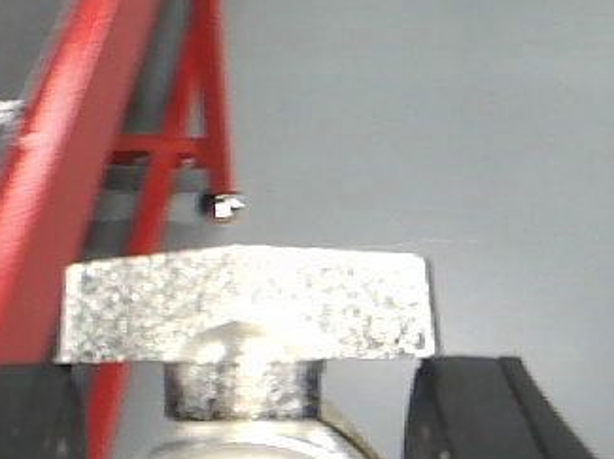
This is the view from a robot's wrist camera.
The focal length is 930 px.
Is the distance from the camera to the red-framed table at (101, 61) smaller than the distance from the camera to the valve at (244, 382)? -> no
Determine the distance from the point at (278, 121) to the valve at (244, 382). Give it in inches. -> 70.3
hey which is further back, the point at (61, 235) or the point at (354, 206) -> point at (354, 206)
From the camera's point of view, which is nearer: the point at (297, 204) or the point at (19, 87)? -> point at (19, 87)
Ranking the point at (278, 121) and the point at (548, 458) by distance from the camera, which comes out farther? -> point at (278, 121)
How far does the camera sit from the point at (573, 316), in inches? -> 62.1
